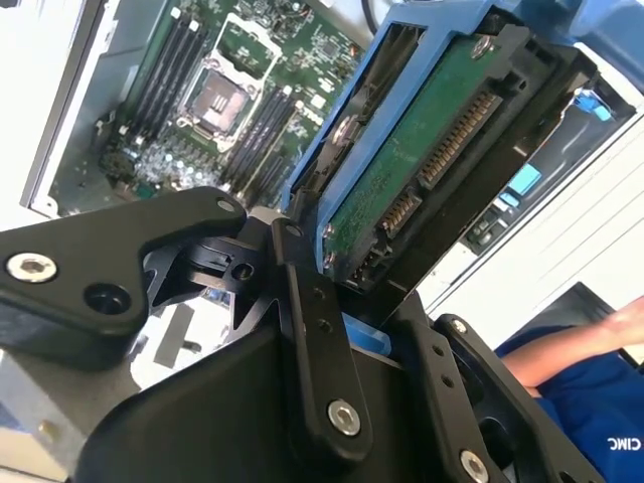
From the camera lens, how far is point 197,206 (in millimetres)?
103

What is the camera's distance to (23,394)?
62 millimetres

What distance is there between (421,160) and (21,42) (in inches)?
22.33

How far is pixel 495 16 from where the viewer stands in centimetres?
9.4

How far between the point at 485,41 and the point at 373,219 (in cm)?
5.0

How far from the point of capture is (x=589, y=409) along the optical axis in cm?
94.1

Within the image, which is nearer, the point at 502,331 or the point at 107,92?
the point at 107,92

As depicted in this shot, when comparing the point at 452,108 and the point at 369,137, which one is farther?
the point at 369,137

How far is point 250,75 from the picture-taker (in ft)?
1.521

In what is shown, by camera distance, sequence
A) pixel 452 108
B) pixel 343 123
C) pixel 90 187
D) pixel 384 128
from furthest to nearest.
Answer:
pixel 90 187, pixel 343 123, pixel 384 128, pixel 452 108

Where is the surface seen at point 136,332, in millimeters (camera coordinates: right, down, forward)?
(-31, 16, 66)

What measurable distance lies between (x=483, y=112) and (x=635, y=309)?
1.066 metres

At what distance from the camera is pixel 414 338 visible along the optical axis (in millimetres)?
101

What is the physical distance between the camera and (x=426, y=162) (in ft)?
0.324

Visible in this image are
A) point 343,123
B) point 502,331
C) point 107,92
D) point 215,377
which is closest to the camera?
point 215,377

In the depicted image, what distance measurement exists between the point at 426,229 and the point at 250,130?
0.430 metres

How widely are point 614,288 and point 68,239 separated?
1.066 meters

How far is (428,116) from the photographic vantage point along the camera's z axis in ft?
0.341

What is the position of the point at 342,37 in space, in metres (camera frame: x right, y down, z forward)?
(0.025, -0.228, 0.448)

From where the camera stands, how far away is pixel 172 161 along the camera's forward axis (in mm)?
515

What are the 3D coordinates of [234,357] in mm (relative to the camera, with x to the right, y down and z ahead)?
(-16, 22, 75)

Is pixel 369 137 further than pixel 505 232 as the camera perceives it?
No

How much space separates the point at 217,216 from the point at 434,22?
0.276 feet
